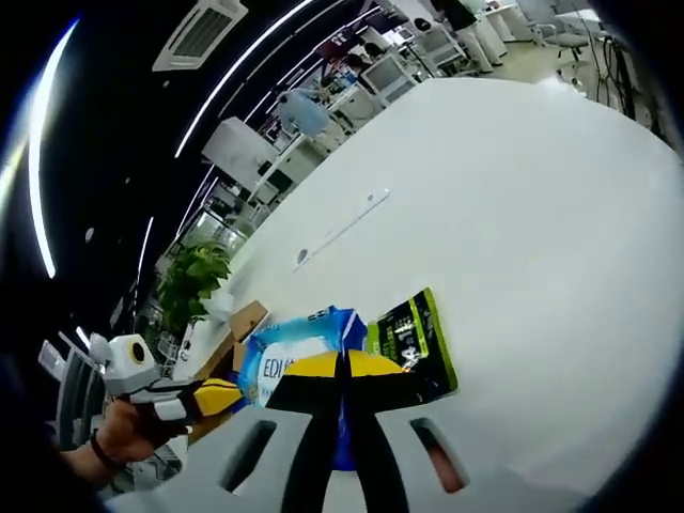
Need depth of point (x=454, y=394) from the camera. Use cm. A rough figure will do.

15 centimetres.

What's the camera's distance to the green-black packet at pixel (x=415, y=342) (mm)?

It's roughly 212 millimetres from the lens.

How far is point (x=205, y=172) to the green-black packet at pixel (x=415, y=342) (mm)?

I get 6559 millimetres.

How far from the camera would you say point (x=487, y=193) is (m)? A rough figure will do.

The depth is 0.24 metres.

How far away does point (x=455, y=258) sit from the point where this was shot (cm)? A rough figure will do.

About 24 centimetres.

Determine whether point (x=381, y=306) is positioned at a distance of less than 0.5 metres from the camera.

Yes.

